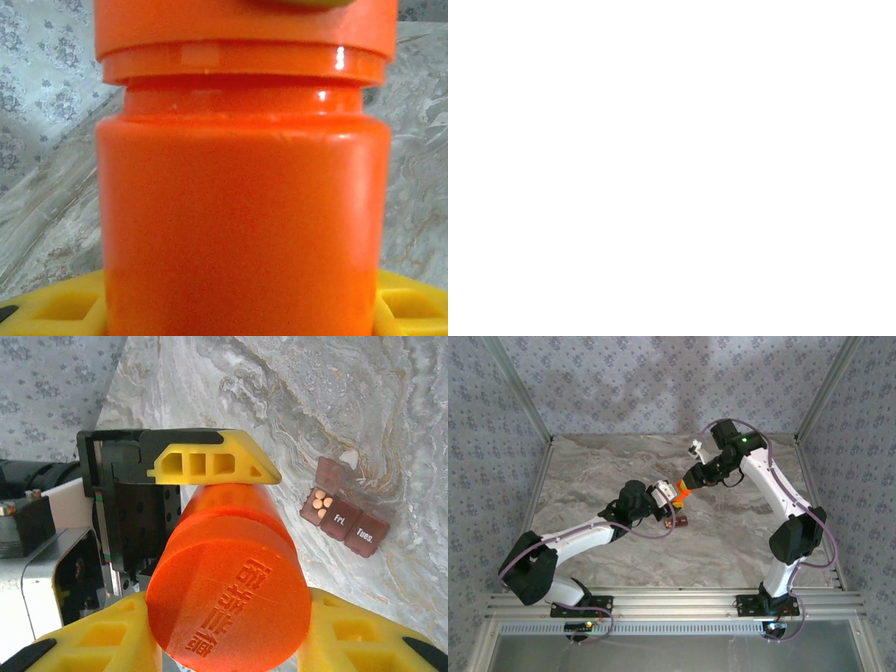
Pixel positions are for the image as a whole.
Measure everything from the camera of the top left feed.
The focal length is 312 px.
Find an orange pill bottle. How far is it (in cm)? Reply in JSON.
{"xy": [239, 230], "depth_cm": 4.6}
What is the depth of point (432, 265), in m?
0.25
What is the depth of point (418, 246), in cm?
26.4
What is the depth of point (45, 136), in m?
0.50
